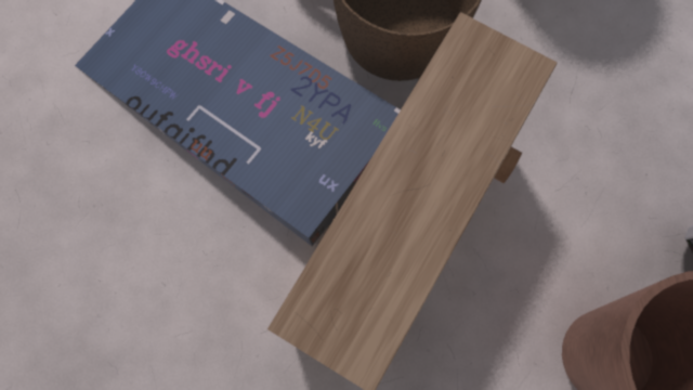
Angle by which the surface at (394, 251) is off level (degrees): 0
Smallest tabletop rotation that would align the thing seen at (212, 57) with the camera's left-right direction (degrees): 37
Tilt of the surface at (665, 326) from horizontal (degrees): 83
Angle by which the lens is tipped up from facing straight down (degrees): 14
